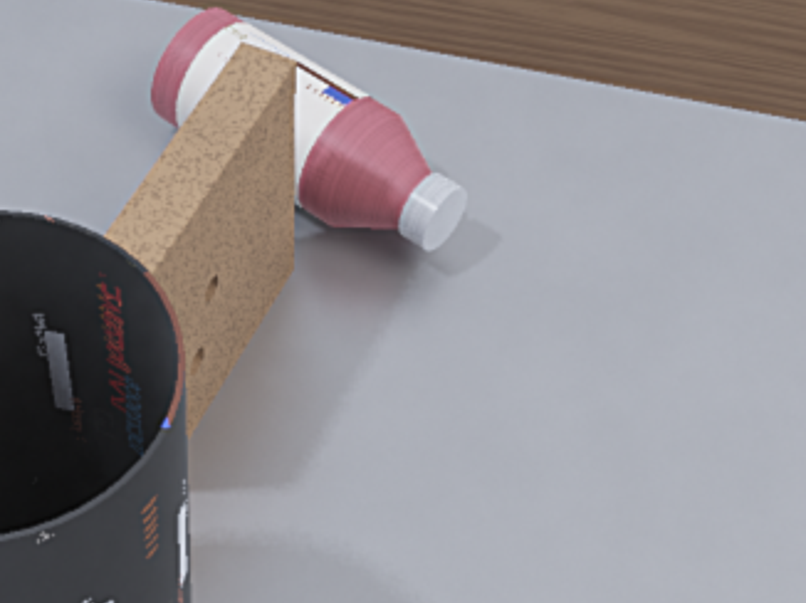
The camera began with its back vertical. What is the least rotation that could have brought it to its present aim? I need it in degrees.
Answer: 51°
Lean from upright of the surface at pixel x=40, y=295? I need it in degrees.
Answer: 1°
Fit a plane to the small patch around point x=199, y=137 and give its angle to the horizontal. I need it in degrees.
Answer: 0°
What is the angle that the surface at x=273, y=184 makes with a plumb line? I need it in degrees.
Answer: 0°
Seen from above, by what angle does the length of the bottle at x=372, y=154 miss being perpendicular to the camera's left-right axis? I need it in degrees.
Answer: 56°
